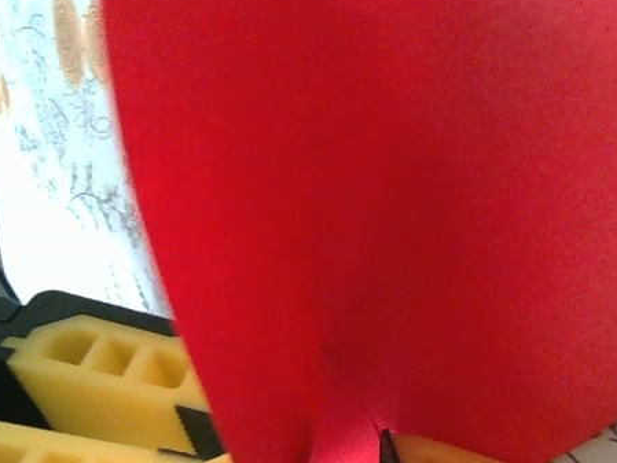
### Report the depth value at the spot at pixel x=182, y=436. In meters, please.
0.124 m

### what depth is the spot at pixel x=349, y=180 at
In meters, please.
0.084 m

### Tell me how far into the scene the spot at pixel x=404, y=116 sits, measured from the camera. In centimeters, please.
7.6 cm

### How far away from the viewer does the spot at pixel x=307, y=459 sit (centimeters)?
8.9 cm

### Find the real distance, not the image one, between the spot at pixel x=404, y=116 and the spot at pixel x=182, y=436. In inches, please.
3.6 in

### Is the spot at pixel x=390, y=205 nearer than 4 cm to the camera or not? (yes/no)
no

